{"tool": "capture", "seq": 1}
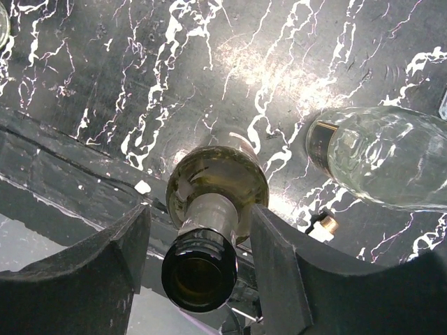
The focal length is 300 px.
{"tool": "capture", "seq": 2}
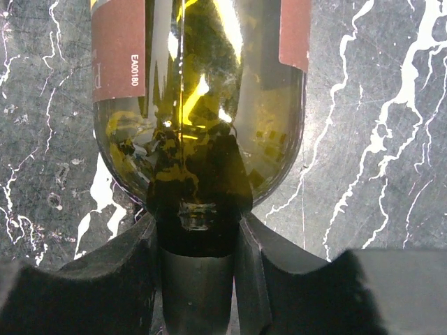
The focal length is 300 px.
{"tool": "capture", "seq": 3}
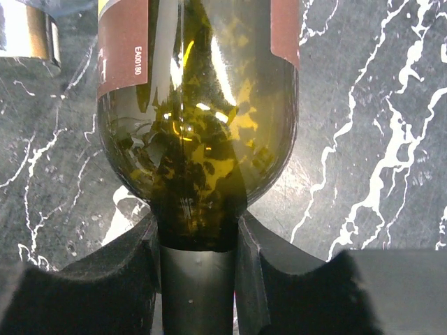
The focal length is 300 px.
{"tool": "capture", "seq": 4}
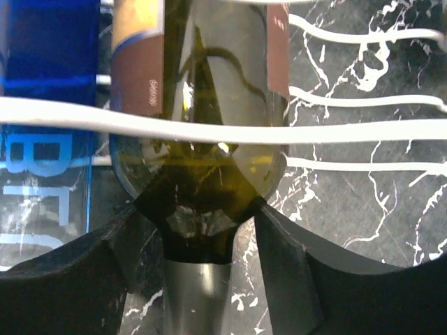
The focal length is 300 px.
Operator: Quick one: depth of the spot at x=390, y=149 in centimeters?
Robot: 20.3 cm
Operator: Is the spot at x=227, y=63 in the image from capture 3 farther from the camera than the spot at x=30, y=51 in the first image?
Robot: no
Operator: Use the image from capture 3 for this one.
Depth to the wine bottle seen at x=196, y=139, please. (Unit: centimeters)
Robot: 9.5 cm
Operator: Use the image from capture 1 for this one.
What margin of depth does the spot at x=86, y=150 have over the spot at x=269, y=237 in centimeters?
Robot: 29.4 cm
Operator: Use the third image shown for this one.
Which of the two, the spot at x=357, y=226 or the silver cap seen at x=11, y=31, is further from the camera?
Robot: the spot at x=357, y=226
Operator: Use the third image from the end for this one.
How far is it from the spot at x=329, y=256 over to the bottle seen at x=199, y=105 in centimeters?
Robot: 12.1 cm
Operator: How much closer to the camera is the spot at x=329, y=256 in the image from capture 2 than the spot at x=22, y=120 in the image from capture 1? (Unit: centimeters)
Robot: 22.9 cm
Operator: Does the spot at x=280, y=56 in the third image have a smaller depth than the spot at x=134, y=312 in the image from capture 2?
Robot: no
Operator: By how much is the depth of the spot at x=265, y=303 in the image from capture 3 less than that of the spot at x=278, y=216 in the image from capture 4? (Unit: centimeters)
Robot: 5.4 cm
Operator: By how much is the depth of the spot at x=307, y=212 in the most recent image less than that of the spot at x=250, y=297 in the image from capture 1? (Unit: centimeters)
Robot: 23.2 cm
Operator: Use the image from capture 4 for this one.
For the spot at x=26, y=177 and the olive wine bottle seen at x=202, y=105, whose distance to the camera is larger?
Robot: the spot at x=26, y=177
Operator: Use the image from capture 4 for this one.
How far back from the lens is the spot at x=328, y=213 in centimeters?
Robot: 19.0 cm
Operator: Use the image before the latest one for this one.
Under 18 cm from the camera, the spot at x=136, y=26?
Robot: yes
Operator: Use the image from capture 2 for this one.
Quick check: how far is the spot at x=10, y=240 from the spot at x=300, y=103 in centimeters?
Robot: 15.0 cm
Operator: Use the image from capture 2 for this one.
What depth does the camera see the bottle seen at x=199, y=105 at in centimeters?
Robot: 9.2 cm
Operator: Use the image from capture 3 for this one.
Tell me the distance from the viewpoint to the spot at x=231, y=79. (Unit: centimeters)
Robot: 9.4 cm
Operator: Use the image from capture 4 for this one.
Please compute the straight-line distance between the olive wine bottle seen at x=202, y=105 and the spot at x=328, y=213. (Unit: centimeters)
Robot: 12.7 cm
